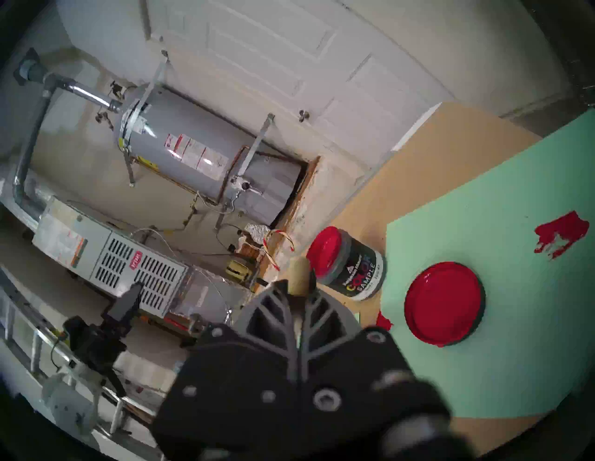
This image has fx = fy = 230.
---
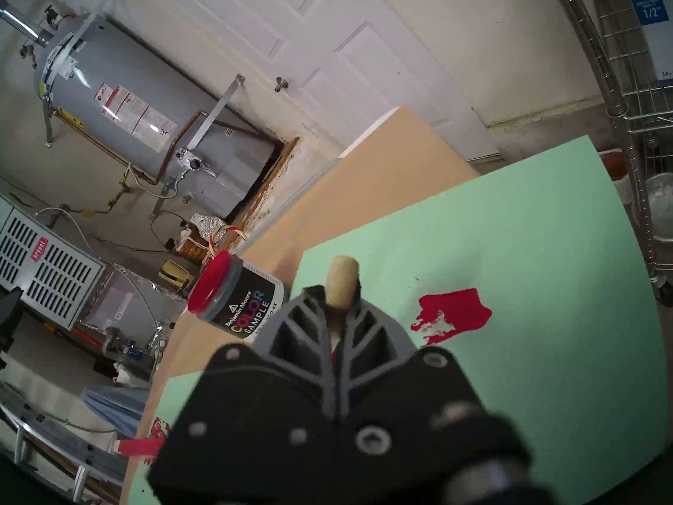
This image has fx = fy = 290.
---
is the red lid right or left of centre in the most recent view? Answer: left
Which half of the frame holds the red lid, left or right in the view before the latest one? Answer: right
